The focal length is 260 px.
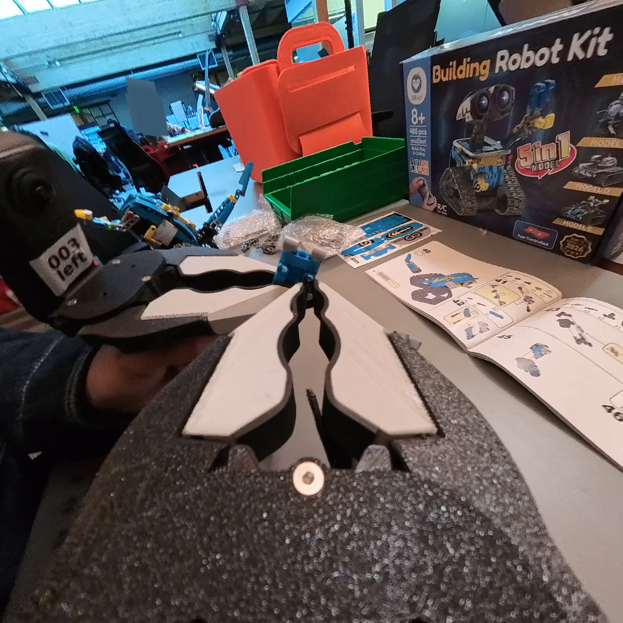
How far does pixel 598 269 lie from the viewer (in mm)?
299

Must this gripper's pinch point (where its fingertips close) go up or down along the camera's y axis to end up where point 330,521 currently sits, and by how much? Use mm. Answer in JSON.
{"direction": "down", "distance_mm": 52}

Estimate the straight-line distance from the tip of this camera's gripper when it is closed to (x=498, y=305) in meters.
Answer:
0.233

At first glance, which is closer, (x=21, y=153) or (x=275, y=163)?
(x=21, y=153)

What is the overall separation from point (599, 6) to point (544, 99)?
62 mm

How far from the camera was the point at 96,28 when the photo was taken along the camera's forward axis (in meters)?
4.435

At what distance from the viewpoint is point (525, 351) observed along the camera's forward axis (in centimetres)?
22.6

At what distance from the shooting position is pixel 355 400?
0.235 ft

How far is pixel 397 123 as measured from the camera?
101.1cm

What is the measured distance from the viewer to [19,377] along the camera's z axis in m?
0.218

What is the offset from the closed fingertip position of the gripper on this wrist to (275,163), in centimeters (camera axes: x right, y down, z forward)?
(-9.2, -36.7, 52.1)

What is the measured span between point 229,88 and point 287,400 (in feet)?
2.835

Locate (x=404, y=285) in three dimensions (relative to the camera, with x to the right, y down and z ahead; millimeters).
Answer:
(123, -34, 347)

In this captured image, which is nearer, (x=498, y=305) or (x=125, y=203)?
(x=498, y=305)

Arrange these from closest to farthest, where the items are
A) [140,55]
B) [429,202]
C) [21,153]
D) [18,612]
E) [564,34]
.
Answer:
1. [21,153]
2. [18,612]
3. [564,34]
4. [429,202]
5. [140,55]

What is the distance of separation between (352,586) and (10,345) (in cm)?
34.7

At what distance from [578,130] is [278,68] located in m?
0.552

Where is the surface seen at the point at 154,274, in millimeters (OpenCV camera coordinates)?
(-105, -25, 175)

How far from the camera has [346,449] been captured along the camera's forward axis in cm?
7.5

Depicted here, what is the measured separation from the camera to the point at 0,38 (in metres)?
4.066

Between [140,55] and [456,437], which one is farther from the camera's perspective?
[140,55]

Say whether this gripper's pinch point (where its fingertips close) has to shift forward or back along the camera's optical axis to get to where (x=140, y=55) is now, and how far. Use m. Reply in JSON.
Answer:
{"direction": "forward", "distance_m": 4.729}

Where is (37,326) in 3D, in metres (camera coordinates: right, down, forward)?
(-1.946, 0.110, 1.858)

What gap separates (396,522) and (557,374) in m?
0.244

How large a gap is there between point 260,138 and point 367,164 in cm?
34.8

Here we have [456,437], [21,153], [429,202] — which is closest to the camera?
[456,437]

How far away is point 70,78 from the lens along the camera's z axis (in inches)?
187.63
